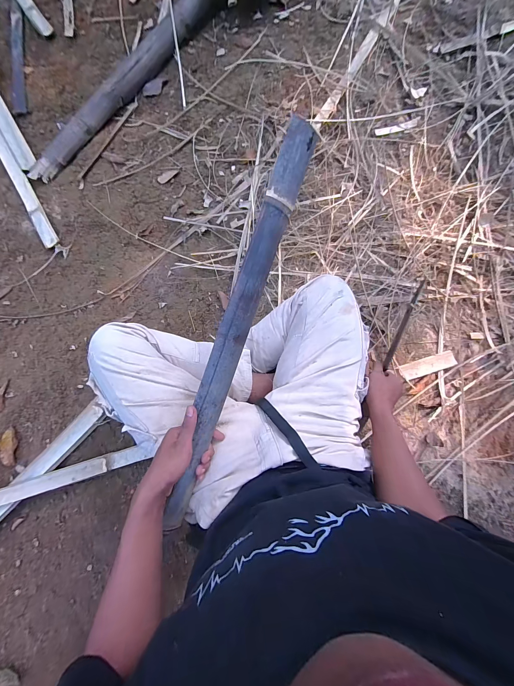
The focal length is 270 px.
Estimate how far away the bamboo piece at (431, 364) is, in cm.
73.2
